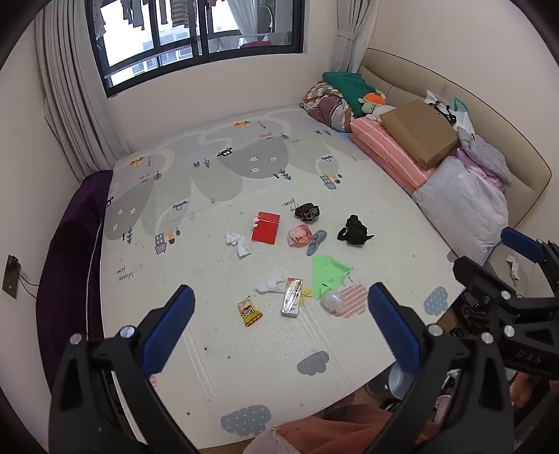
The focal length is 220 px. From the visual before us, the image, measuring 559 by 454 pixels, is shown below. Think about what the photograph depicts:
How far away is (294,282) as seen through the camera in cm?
70.9

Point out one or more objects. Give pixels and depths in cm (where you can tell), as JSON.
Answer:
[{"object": "cardboard box", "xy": [418, 133], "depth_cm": 86.7}, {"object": "pink wad", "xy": [299, 236], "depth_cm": 78.6}, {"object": "yellow snack packet", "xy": [249, 311], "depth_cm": 66.3}, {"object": "red box", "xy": [266, 227], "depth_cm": 81.8}, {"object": "patterned play mat", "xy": [217, 356], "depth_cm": 56.6}, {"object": "clear plastic ball", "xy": [331, 301]}]

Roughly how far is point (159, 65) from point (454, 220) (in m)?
2.01

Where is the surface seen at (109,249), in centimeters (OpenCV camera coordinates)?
(-83.2, 10.9, 78.8)

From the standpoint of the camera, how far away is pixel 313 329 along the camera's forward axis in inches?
24.80

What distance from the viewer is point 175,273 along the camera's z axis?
731 mm

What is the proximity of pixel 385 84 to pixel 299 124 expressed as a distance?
834mm

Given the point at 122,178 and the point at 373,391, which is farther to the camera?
the point at 122,178

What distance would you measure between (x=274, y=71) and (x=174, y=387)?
1932 mm

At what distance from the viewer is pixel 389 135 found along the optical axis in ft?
3.37

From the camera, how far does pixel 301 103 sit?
1.62 m

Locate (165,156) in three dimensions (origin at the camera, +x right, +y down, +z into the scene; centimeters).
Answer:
(-75.0, -45.4, 118.9)

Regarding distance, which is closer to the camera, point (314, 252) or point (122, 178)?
point (314, 252)

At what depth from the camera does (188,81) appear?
1.14m

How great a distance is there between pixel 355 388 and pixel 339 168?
1015mm

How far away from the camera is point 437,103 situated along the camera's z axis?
0.89 metres

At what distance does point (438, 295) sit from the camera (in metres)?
0.67

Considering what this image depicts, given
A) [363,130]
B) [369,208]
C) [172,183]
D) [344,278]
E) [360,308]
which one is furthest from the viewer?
[363,130]
